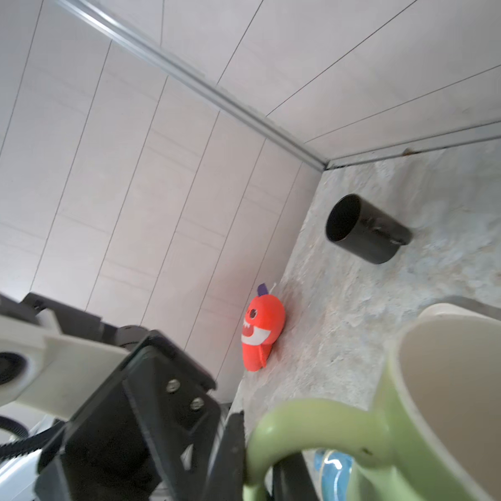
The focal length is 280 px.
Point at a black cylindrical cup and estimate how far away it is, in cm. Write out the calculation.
Pixel: (363, 230)
Edge pixels: (331, 210), (396, 252)
Size in the image = sqrt((396 - 331)**2 + (252 - 210)**2) = 77 px
Real size ~ 12.8 cm
Depth = focal length * real size / size in the image = 280 * 12.8 / 77 = 46.5 cm
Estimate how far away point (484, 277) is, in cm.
34.3
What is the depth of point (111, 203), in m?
0.673
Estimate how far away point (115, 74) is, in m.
0.627
